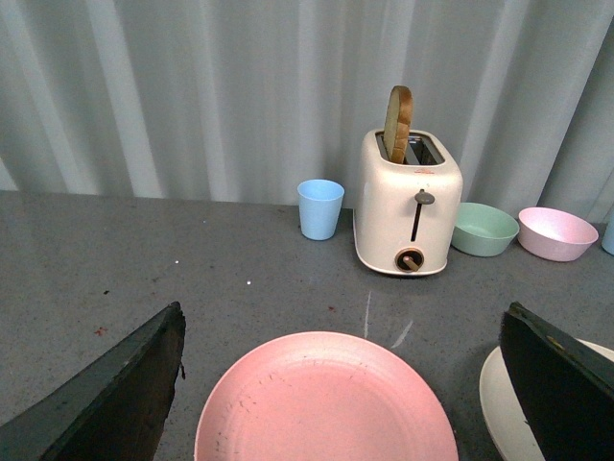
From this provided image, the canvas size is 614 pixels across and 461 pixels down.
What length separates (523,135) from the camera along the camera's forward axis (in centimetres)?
68.1

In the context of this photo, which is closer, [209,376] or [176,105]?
[209,376]

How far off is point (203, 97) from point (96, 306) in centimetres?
38.3

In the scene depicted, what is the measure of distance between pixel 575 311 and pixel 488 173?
31.6 cm

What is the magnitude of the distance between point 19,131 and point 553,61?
968mm

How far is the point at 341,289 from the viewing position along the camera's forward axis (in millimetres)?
552

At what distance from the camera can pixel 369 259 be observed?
22.58 inches

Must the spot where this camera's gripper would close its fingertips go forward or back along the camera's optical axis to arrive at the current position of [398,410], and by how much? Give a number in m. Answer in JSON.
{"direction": "forward", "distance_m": 0.287}

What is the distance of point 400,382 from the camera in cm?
40.2

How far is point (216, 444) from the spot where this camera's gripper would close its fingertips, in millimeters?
316

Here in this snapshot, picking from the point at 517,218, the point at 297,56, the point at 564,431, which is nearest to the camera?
the point at 564,431

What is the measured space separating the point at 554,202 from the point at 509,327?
0.799 metres

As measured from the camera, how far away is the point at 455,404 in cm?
40.1

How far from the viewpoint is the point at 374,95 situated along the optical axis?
66.8 centimetres

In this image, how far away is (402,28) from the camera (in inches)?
23.46

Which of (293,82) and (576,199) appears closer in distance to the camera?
(293,82)

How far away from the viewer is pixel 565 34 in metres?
0.586

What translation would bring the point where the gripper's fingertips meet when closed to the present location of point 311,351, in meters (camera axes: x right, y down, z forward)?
(-0.004, 0.110, 0.336)

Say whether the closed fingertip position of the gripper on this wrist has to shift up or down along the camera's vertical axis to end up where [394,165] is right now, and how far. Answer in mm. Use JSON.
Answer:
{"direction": "up", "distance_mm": 117}

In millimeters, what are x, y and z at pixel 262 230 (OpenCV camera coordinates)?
(-80, -11, 690)

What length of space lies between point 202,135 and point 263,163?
12.5 cm

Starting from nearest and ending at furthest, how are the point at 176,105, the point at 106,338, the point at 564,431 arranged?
1. the point at 564,431
2. the point at 106,338
3. the point at 176,105

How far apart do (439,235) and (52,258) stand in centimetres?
59.0

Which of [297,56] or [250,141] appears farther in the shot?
[250,141]

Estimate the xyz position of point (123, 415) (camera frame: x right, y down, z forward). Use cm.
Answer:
(-3.4, 3.3, 7.0)

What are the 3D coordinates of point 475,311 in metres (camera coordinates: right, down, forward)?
(0.232, 0.104, 0.524)

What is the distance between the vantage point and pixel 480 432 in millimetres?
377
